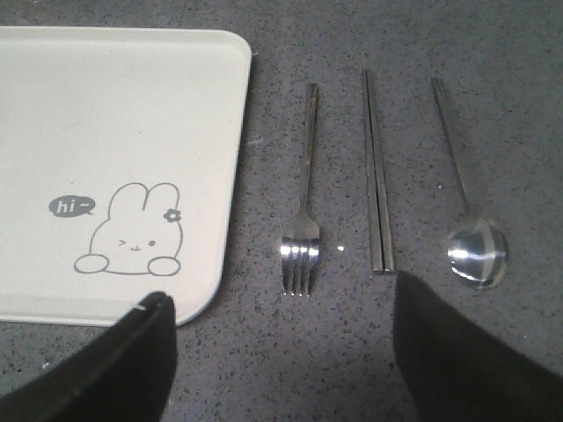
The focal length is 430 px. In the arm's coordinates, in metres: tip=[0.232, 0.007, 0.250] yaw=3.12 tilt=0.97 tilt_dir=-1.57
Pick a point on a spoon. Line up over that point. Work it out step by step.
Spoon: pixel (478, 248)
Where the gripper would land: (297, 413)
Gap right in the picture ≈ 0.118 m
Gap up in the picture ≈ 0.093 m
Picture right, in the arm's axes = (cos(yaw), sin(yaw)) = (cos(3.12), sin(3.12)) = (-1.000, 0.022)
Picture up, in the arm's axes = (-sin(yaw), cos(yaw)) = (-0.022, -1.000)
Move = gap right × picture right + gap up × picture up = 0.118 × (-1.000, 0.022) + 0.093 × (-0.022, -1.000) = (-0.120, -0.090) m
Goal = tip + move = (0.232, 0.007) + (-0.120, -0.090) = (0.112, -0.083) m
Distance to move = √((-0.120)² + (-0.090)²) = 0.150 m
Lined up to begin with (within 0.02 m)? 0.150 ≥ 0.02, so no
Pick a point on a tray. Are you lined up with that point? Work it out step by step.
Tray: pixel (121, 118)
Where the gripper would land: (297, 413)
Gap right in the picture ≈ -0.133 m
Gap up in the picture ≈ 0.213 m
Picture right, in the arm's axes = (cos(yaw), sin(yaw)) = (cos(3.12), sin(3.12)) = (-1.000, 0.022)
Picture up, in the arm's axes = (-sin(yaw), cos(yaw)) = (-0.022, -1.000)
Move = gap right × picture right + gap up × picture up = -0.133 × (-1.000, 0.022) + 0.213 × (-0.022, -1.000) = (0.128, -0.216) m
Goal = tip + move = (0.232, 0.007) + (0.128, -0.216) = (0.360, -0.209) m
Distance to move = √(0.128² + (-0.216)²) = 0.251 m
Lined up (within 0.02 m)? 0.251 ≥ 0.02, so no
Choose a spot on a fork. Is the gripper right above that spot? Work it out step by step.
Fork: pixel (302, 232)
Where the gripper would land: (297, 413)
Gap right in the picture ≈ 0.007 m
Gap up in the picture ≈ 0.103 m
Picture right, in the arm's axes = (cos(yaw), sin(yaw)) = (cos(3.12), sin(3.12)) = (-1.000, 0.022)
Picture up, in the arm's axes = (-sin(yaw), cos(yaw)) = (-0.022, -1.000)
Move = gap right × picture right + gap up × picture up = 0.007 × (-1.000, 0.022) + 0.103 × (-0.022, -1.000) = (-0.009, -0.103) m
Goal = tip + move = (0.232, 0.007) + (-0.009, -0.103) = (0.223, -0.096) m
Distance to move = √((-0.009)² + (-0.103)²) = 0.103 m
Lined up (within 0.02 m)? 0.103 ≥ 0.02, so no
